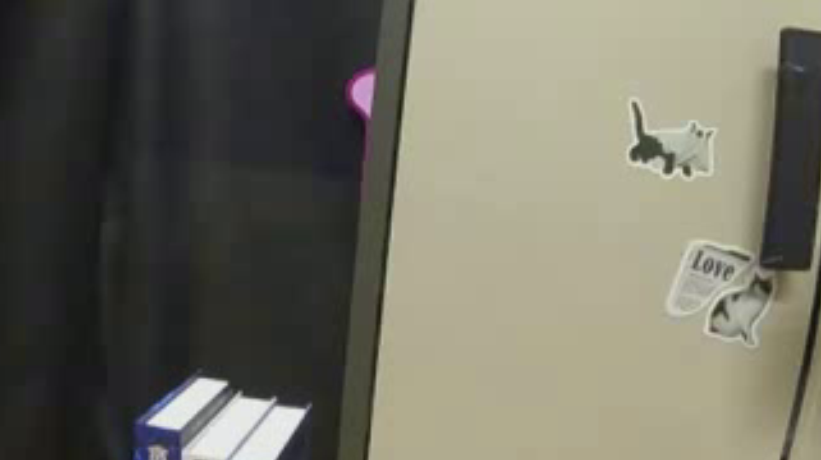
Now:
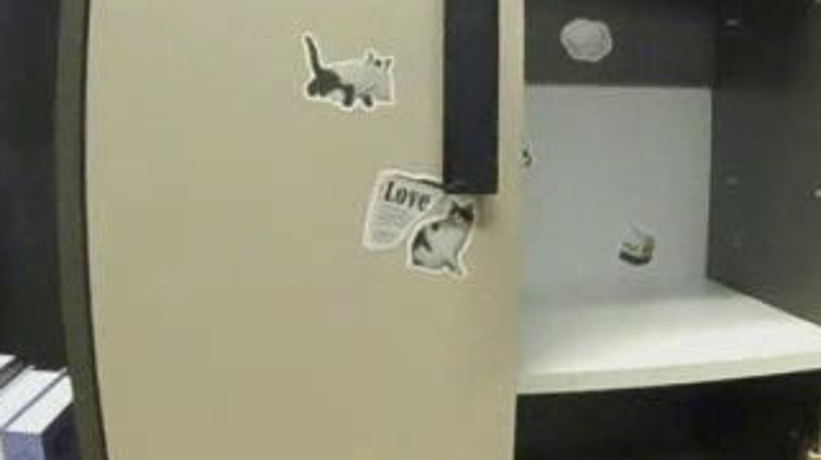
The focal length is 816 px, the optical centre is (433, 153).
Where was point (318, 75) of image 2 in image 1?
[641, 140]
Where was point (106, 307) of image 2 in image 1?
[389, 349]
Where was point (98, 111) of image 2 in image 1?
[411, 156]
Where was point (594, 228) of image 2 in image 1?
hidden
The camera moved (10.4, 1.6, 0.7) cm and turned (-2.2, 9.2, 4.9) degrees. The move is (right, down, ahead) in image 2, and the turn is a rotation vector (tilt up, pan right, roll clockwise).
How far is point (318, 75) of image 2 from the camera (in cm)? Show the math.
Match in image 1: (641, 140)
Lens distortion: too large to triangulate
Estimated depth ≈ 44.7 cm
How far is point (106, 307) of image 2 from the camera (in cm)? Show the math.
Match in image 1: (389, 349)
Lens distortion: too large to triangulate
Estimated depth ≈ 44.0 cm
